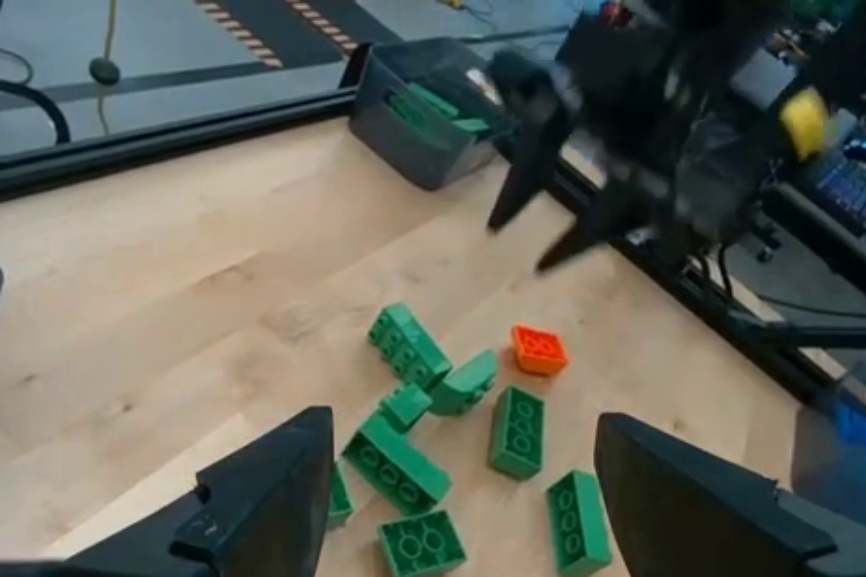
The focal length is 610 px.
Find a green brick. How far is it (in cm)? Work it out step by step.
Position in the image: (573, 495)
Edges: (568, 475), (586, 576)
Span in the image = √((586 − 568)² + (576 − 475)²) = 103 px
True span ≈ 6.7 cm
Distance from the camera = focal length × true span / span in the image = 610 × 6.7 / 103 = 39.7 cm
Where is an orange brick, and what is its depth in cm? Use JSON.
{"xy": [540, 351], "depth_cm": 50.6}
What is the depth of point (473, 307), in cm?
54.3
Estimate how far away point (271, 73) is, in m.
2.411
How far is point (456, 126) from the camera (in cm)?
58.3
